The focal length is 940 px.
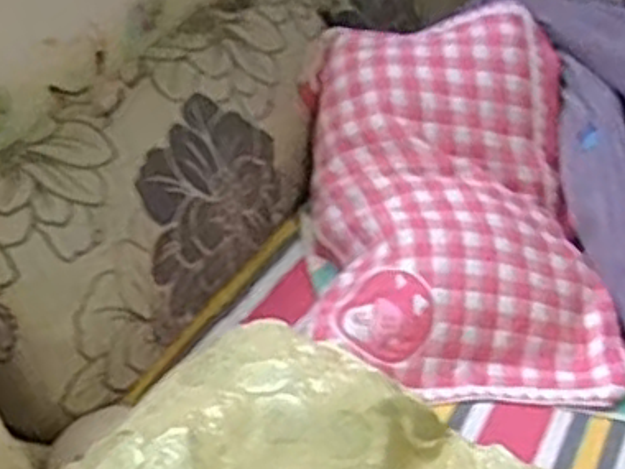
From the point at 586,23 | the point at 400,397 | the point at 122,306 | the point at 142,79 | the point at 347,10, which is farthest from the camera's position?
the point at 347,10

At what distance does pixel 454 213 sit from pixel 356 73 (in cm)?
29.7

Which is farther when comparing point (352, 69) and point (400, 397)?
point (352, 69)

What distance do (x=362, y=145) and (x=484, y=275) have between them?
285 millimetres

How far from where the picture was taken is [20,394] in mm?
1041

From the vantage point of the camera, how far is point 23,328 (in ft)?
3.266

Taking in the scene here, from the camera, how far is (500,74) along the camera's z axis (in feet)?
4.457

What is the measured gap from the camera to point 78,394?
1.063 metres

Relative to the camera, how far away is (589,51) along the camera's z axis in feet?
4.457

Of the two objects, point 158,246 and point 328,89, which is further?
point 328,89

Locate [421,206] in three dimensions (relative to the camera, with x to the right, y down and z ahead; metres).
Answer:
(0.144, -0.036, 1.234)

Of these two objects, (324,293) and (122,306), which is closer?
(122,306)

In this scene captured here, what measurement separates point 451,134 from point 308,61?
26.1cm

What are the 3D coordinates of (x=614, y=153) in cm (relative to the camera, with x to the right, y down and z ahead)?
(43.2, -11.6, 133.2)

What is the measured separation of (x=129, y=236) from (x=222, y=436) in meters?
0.317

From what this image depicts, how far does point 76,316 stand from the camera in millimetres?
1026

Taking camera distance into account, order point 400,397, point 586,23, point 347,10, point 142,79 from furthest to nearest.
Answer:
point 347,10 → point 586,23 → point 142,79 → point 400,397

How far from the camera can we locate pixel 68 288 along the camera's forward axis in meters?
1.024

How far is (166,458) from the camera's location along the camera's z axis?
0.890m

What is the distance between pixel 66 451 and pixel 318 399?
1.079ft

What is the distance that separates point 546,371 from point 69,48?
2.298 ft

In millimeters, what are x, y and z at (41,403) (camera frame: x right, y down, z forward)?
(-295, 186, 1045)

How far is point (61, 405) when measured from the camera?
3.445 ft
